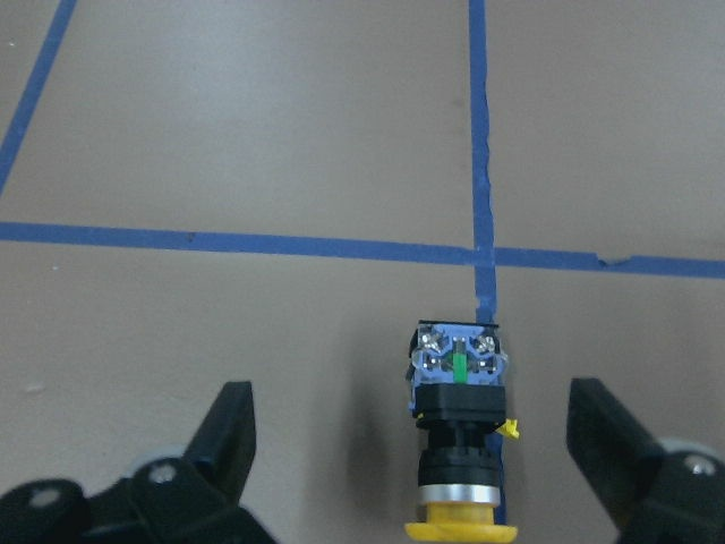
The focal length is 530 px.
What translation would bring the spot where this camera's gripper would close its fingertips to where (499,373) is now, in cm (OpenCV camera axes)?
(3.7, 0.1, 4.3)

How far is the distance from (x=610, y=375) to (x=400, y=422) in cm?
9.4

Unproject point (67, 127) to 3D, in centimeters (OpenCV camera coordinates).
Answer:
(-15.7, -7.4, 27.3)

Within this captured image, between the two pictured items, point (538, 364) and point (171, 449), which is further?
point (538, 364)

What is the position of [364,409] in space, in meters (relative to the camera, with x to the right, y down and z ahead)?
(-0.003, 0.058, 0.222)

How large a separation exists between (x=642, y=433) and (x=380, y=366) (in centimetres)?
12.6

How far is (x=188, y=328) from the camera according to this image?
23.3 centimetres

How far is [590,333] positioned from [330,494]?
0.436 feet

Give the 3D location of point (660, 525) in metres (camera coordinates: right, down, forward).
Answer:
(0.044, 0.038, 0.079)

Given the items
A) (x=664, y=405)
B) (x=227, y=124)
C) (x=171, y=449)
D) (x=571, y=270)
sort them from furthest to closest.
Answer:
(x=227, y=124)
(x=571, y=270)
(x=664, y=405)
(x=171, y=449)

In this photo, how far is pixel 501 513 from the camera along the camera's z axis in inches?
8.17

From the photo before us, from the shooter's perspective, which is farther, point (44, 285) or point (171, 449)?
point (44, 285)

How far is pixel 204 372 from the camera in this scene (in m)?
0.225

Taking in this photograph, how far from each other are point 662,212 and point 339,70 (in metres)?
0.185

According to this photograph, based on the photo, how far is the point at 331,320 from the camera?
0.776ft

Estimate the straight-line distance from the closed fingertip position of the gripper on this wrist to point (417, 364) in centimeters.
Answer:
4.3

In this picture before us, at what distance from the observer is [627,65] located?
304mm

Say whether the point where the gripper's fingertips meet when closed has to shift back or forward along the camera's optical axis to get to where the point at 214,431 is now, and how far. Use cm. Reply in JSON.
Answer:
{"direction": "back", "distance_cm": 4.0}

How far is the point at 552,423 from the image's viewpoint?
222 mm

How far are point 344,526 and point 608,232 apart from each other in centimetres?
18.1

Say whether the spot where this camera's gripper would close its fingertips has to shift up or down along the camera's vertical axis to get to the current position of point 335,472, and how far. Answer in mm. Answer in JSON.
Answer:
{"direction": "down", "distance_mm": 42}

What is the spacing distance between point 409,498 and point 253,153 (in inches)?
7.03

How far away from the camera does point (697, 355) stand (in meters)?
0.236

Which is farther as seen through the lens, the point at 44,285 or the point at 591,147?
the point at 591,147

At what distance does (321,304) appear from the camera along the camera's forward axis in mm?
239

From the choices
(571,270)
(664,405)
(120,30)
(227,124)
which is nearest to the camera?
(664,405)

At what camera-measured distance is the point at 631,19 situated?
31.9 centimetres
